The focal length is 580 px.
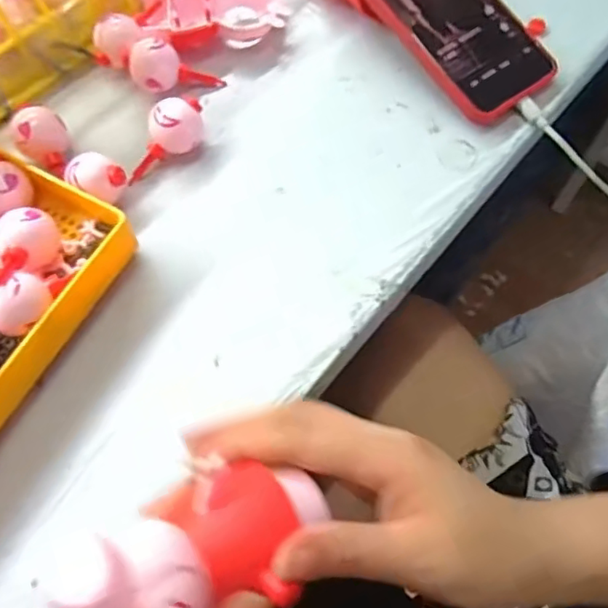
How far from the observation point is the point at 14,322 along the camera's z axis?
30.5 centimetres

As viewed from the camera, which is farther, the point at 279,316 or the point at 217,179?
the point at 217,179

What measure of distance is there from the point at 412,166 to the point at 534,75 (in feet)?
0.344

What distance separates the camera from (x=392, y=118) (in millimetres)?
394

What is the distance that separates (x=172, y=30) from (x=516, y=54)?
0.237 metres

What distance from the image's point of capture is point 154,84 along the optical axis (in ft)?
1.297

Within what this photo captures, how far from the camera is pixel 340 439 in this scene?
0.770ft

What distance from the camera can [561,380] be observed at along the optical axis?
517 millimetres

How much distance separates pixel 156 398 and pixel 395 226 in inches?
7.03

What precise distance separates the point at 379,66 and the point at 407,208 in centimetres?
11.9

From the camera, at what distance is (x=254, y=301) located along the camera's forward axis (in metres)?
0.348

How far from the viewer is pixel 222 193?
0.379m

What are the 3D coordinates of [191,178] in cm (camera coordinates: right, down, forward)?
(-7.5, -8.4, 38.4)

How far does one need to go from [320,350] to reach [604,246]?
983 mm

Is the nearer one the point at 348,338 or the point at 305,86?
the point at 348,338

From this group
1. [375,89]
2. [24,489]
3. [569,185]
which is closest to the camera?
[24,489]

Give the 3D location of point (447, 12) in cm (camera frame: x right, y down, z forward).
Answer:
(9.7, -19.8, 39.2)

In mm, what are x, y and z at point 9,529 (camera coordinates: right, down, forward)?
(-156, 120, 306)

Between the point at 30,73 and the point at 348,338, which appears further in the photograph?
the point at 30,73

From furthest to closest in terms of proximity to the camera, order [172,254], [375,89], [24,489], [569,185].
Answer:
[569,185] > [375,89] > [172,254] > [24,489]

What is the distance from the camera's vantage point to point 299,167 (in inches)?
15.04

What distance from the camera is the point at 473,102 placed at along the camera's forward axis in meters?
0.374

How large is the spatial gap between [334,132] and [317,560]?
28.1 centimetres
